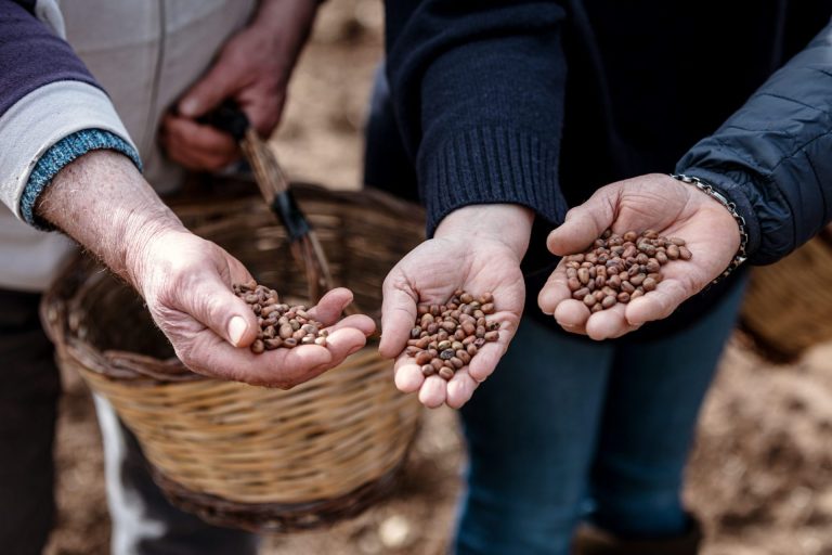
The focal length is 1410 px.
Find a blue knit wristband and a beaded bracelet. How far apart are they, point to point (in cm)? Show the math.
Blue knit wristband: pixel (64, 158), depth ≈ 102.1 cm
Beaded bracelet: pixel (733, 214), depth ≈ 103.9 cm
Difference in the image plane ≈ 49.1 cm
Depth difference = 103.9 - 102.1 = 1.8 cm
Total distance = √(difference in the image plane² + depth difference²) = √(49.1² + 1.8²) = 49.1 cm
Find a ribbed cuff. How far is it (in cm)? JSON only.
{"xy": [491, 173], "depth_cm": 109.0}
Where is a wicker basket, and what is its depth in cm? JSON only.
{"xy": [244, 421], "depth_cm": 116.4}
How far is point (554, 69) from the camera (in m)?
1.14
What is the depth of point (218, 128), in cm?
131.4
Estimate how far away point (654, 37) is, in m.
1.19
